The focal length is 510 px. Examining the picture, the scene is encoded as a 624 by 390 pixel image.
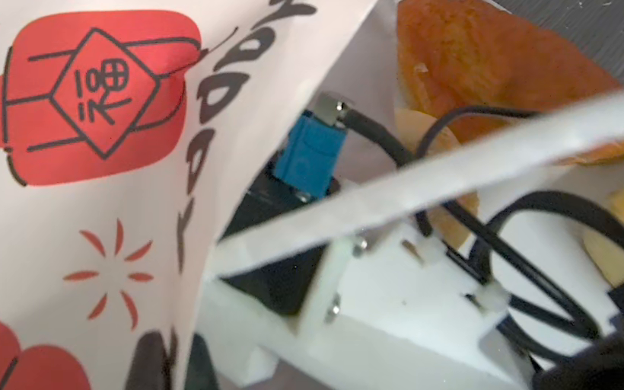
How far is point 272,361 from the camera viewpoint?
135 mm

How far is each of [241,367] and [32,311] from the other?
51 millimetres

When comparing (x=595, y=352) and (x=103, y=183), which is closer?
(x=103, y=183)

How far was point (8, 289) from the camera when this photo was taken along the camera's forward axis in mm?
109

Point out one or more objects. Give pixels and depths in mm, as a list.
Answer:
- darker puff [478,59]: 323 mm

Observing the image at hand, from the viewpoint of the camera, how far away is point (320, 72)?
10.2cm

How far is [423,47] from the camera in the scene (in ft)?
1.108

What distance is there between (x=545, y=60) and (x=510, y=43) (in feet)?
0.060

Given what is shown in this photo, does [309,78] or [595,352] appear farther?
[595,352]

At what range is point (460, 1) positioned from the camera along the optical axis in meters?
0.342

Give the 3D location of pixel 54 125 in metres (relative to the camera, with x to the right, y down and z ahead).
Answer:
(-0.068, -0.016, 0.125)

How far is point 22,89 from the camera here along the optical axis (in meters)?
0.129

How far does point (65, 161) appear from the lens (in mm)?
122

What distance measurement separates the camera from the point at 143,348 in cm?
9.0

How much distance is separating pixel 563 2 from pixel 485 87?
14.1 cm

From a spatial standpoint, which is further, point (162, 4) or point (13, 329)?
point (162, 4)

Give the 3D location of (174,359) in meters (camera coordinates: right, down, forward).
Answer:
(-0.023, 0.025, 0.088)

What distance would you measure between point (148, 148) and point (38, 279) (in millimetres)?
38
